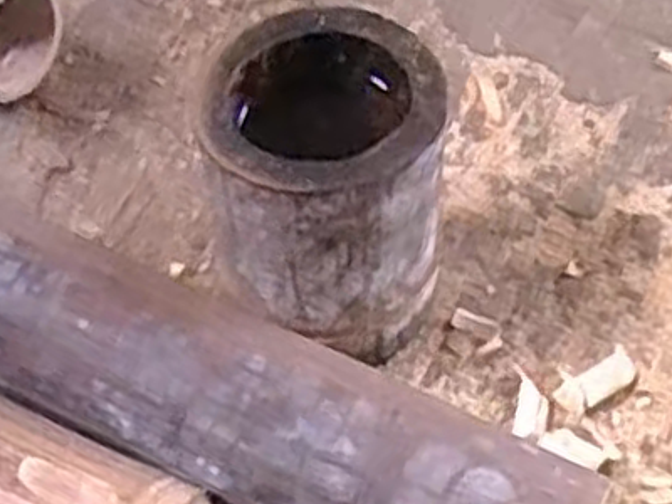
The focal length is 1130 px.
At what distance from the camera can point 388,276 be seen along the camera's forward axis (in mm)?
478

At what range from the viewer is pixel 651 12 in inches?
24.73

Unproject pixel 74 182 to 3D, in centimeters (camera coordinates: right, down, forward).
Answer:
(-14.1, -3.7, 61.2)

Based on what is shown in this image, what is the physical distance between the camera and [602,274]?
1.814 ft

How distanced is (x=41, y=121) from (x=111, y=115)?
38 mm

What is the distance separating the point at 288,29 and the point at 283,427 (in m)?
0.159

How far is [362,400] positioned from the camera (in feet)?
1.443

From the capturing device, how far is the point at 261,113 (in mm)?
461

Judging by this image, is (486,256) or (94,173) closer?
(486,256)

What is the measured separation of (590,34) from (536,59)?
0.035 m

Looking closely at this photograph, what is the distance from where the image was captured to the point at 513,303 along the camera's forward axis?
54.7cm

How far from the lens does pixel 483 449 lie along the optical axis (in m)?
0.426

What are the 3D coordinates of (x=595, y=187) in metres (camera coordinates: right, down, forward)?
(0.133, -0.033, 0.576)

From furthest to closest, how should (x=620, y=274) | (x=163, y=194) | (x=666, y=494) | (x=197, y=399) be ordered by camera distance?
(x=163, y=194)
(x=620, y=274)
(x=666, y=494)
(x=197, y=399)

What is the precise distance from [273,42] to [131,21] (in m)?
0.241

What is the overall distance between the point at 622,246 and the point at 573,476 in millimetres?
171

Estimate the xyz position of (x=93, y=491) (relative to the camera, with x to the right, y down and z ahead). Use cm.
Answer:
(-9.3, 9.2, 43.1)

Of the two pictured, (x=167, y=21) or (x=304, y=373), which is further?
(x=167, y=21)

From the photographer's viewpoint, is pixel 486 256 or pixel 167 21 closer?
pixel 486 256

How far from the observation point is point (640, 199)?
0.570 meters

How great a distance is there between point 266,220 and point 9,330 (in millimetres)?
125

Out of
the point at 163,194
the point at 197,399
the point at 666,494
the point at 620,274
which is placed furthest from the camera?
the point at 163,194

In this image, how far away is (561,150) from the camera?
58.8 centimetres
